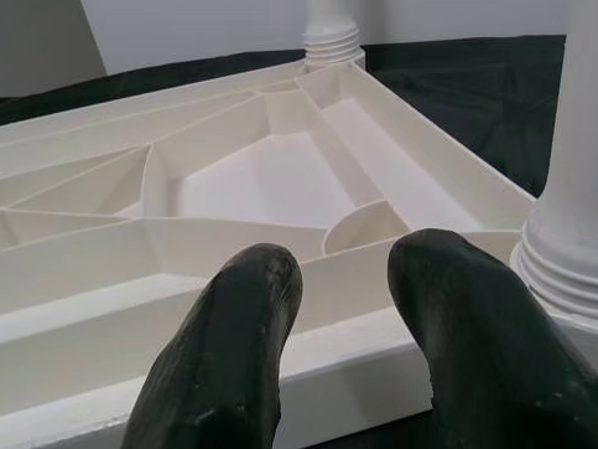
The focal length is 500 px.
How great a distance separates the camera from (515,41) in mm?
482

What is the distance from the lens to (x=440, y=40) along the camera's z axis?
0.488 metres

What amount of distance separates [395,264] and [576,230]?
0.068 metres

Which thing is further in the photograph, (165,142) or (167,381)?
(165,142)

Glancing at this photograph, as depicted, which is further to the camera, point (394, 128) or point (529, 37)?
point (529, 37)

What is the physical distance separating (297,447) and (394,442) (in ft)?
0.097

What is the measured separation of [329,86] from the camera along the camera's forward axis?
43.4 cm

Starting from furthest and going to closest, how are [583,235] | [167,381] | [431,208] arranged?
1. [431,208]
2. [583,235]
3. [167,381]

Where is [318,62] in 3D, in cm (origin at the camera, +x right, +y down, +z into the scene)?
(1.9, -15.7, 48.2)

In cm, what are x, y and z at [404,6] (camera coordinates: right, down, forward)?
(10.1, -20.8, 47.1)

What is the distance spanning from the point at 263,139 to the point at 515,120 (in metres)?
0.179

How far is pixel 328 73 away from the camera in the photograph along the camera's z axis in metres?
0.438

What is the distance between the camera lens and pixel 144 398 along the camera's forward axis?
0.214ft

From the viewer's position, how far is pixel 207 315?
7.2cm

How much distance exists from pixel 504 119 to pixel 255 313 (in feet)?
1.056

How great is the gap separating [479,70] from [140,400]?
1.492 feet

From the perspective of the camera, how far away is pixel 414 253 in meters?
0.092

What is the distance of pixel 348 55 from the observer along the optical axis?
0.483m

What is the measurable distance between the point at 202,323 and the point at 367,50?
0.485 meters

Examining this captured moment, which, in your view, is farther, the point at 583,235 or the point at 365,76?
the point at 365,76

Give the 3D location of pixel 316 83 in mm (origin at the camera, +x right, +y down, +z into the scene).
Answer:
(15, -120, 425)

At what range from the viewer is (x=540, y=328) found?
2.54 inches

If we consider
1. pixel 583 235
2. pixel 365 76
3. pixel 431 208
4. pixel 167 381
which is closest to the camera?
pixel 167 381
